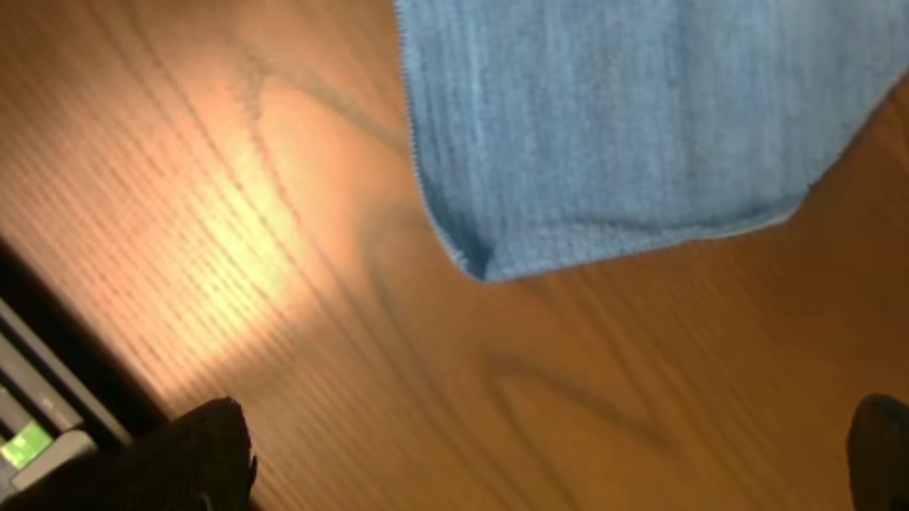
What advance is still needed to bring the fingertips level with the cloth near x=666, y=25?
roughly 23.8 centimeters
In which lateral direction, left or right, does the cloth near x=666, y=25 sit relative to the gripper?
right
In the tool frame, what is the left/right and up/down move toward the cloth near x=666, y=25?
5.9 centimeters right and 3.1 centimeters up
